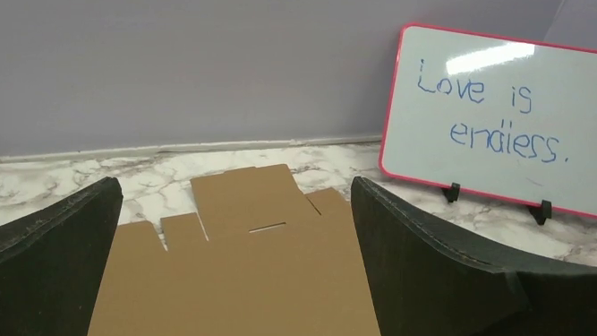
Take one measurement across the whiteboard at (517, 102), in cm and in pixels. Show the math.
Actual size ≈ 29.3 cm
Edges: (502, 198), (527, 42)
Size in pixels = sqrt((527 - 502)^2 + (198 - 42)^2) = 158 px
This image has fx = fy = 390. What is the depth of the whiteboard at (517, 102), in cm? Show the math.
Depth = focal length * actual size / size in pixels = 390 * 29.3 / 158 = 72.3 cm
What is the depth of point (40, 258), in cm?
9.2
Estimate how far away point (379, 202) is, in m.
0.119
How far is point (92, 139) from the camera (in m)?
0.703
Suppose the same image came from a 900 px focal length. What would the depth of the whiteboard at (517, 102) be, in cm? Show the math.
Depth = focal length * actual size / size in pixels = 900 * 29.3 / 158 = 166.9 cm
